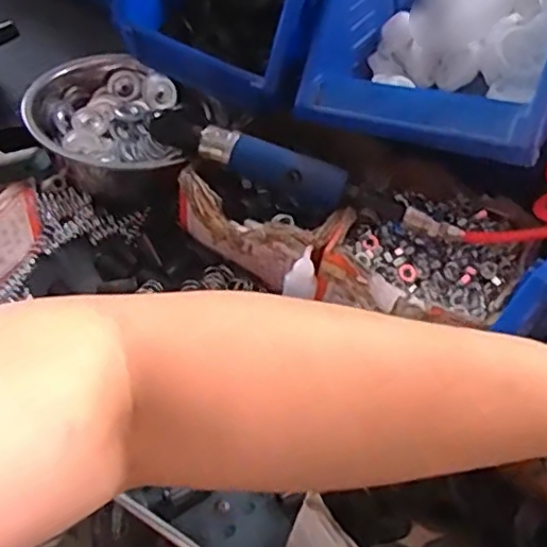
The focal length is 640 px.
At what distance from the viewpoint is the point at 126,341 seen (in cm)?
25.4

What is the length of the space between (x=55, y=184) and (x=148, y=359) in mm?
366

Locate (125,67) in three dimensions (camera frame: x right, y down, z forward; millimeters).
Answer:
(-155, -217, 647)

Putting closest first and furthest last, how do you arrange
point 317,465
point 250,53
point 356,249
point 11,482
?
point 11,482, point 317,465, point 356,249, point 250,53

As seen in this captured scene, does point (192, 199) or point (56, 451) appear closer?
point (56, 451)

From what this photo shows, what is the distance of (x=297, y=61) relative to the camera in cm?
53.4

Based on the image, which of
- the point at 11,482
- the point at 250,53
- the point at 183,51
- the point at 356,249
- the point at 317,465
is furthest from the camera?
the point at 250,53

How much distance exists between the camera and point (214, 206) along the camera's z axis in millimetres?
520

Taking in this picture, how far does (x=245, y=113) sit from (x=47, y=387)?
0.415 m

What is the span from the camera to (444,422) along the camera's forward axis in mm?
282

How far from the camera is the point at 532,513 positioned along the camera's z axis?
402 mm

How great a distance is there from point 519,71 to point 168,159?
300mm

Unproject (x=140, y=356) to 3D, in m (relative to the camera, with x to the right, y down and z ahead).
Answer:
(-0.053, 0.033, 0.254)

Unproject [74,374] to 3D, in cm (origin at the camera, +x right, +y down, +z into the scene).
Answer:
(-7.4, 3.7, 23.7)

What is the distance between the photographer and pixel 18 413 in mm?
218

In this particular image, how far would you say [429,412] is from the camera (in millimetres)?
279

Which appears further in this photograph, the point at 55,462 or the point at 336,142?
the point at 336,142

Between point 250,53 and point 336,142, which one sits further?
point 250,53

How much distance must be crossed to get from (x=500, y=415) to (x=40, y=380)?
0.187m

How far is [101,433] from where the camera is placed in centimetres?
24.8

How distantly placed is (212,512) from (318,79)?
343 mm

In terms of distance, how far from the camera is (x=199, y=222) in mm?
532

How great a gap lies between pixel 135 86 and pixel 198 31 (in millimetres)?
88
